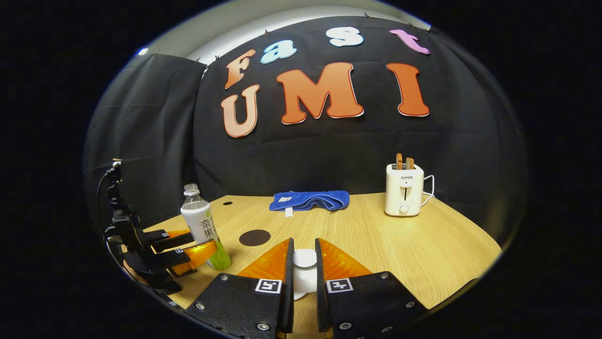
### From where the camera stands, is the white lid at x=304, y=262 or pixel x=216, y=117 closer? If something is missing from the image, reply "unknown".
white lid at x=304, y=262

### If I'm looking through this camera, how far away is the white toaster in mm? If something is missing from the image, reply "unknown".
343

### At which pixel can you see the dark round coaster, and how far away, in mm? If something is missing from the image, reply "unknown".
x=254, y=238, 363 mm

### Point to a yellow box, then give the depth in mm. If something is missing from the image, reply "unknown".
unknown

